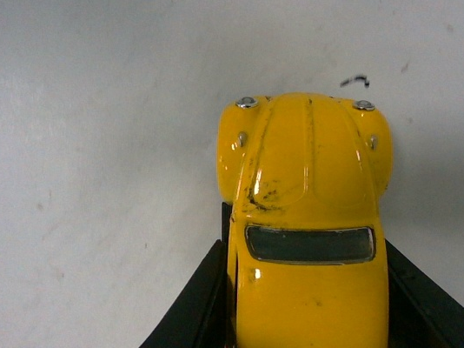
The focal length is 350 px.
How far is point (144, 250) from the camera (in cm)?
11.0
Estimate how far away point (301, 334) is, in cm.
7.1
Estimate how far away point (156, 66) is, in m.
0.107
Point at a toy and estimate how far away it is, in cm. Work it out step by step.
Position in the image: (306, 246)
Opposite edges: (229, 234), (382, 234)
Span in pixels = 382 − 229 = 153 px
Physical span ≈ 3.5 cm
Depth = focal length × physical span / span in pixels = 350 × 3.5 / 153 = 8.0 cm
